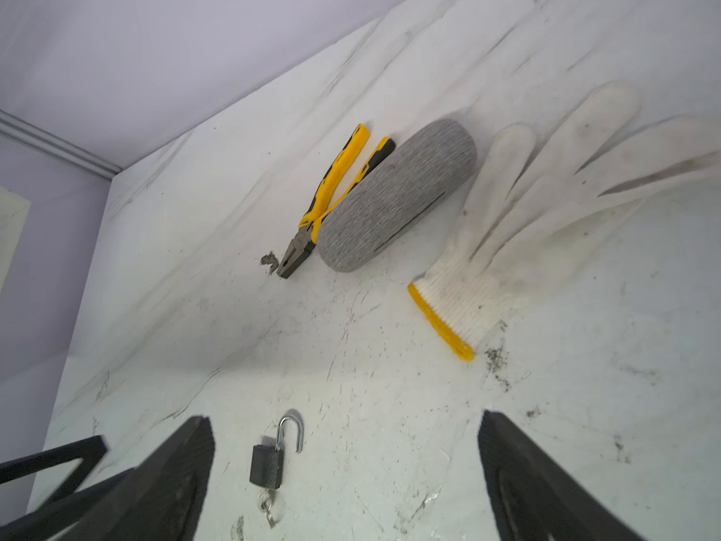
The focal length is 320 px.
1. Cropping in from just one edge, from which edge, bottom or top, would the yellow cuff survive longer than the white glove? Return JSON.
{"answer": "top"}
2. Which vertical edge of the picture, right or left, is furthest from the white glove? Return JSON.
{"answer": "left"}
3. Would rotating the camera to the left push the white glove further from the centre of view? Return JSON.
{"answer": "yes"}
